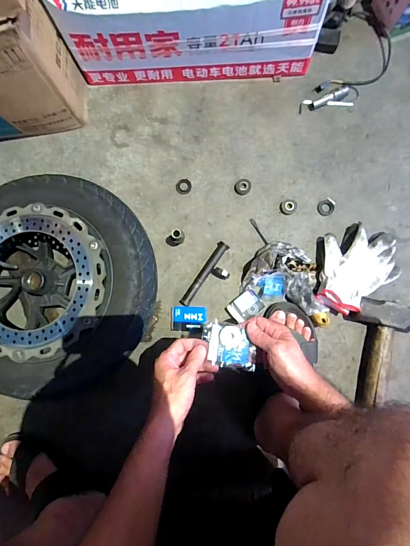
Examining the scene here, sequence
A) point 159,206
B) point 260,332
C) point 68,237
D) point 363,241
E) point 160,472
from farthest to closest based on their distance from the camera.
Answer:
1. point 159,206
2. point 363,241
3. point 68,237
4. point 260,332
5. point 160,472

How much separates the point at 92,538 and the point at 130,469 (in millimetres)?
66

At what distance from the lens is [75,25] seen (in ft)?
1.750

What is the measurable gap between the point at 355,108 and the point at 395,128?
95 millimetres

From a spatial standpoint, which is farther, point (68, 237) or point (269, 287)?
point (269, 287)

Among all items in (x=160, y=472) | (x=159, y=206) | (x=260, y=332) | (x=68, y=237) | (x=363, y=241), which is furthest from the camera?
(x=159, y=206)

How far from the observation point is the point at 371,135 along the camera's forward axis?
638mm

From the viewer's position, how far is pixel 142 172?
0.644m

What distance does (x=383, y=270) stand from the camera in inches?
22.53

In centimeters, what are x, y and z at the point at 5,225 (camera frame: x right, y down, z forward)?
(-34.7, -8.2, 52.5)

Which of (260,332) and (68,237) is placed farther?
(68,237)

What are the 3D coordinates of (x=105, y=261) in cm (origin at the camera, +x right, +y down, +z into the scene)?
(-16.8, -2.0, 51.4)

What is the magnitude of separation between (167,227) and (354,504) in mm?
541

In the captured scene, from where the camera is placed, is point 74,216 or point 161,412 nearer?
point 161,412

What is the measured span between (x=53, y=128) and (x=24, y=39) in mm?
208

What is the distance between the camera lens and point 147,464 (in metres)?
0.353

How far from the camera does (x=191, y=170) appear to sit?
25.07 inches

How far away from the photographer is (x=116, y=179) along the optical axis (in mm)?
645

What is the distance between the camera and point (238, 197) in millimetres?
629

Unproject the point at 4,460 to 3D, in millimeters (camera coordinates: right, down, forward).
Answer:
(-375, 350, 564)

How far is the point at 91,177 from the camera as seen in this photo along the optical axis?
2.125 ft

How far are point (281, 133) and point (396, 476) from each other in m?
0.641

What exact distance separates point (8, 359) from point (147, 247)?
0.292 meters
